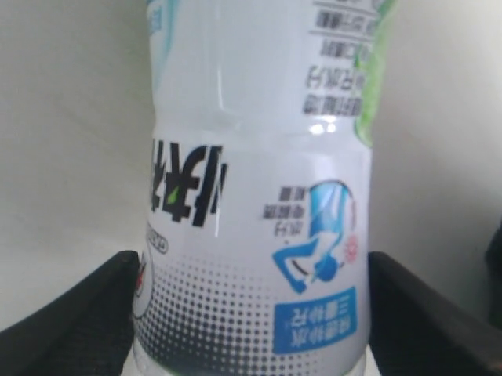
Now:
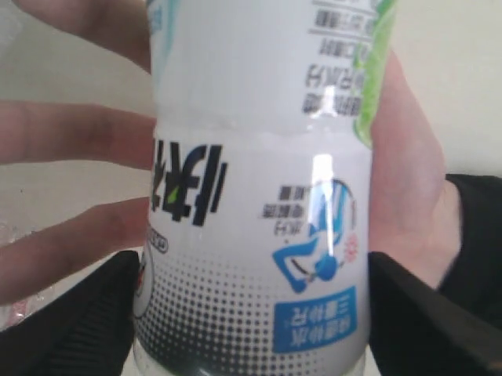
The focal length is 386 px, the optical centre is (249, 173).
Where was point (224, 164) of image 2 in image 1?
moved
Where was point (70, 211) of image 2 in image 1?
out of view
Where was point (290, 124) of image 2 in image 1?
moved
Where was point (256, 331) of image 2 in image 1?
moved
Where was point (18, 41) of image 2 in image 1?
out of view
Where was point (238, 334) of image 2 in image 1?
moved
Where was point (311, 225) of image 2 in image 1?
moved
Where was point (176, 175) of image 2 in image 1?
moved
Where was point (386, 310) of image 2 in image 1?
on the gripper
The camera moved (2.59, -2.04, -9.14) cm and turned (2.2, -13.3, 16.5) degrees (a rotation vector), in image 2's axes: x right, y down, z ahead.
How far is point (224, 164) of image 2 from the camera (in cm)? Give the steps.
Same point in image 1: it moved, so can't triangulate
Depth by eye ≈ 7.7 cm
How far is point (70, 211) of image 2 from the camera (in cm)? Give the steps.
Same point in image 1: out of view, so can't triangulate
Depth by eye ≈ 21.9 cm
